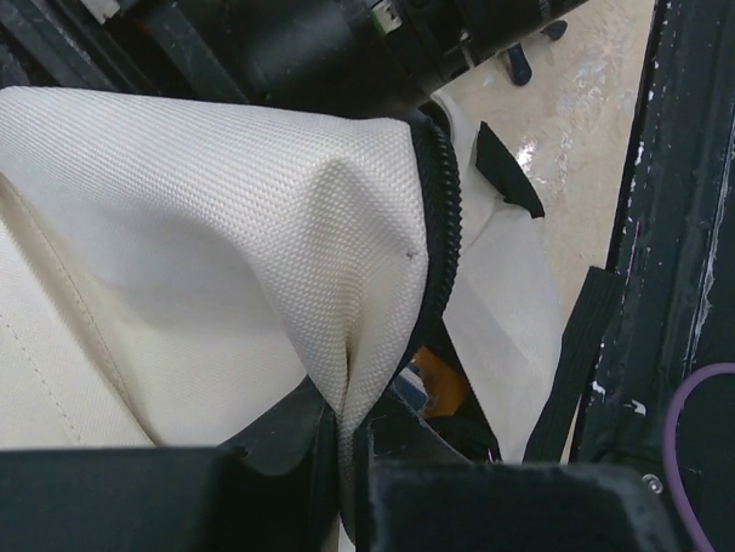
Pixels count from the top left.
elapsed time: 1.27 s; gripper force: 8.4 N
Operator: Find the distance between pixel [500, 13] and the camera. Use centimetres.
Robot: Roughly 12.1 cm
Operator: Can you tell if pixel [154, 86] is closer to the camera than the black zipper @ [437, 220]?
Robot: No
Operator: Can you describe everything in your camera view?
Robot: Your dark gripper jaws are at the bottom, pinching a fold of white woven fabric with a black zipper along its edge. More white fabric and black straps lie beyond it, with something orange partly visible in the opening. Black equipment is at the top, and a scuffed dark surface with a purple cable or tube is on the right.
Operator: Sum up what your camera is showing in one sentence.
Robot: Your gripper is pinching the white fabric of what looks like a zippered bag, with black equipment and a beige floor behind it.
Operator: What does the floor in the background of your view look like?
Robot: It is a shiny, beige floor.
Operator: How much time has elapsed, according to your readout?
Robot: The elapsed time is 1.27 s.
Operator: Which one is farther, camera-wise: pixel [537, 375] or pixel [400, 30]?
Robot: Pixel [537, 375]
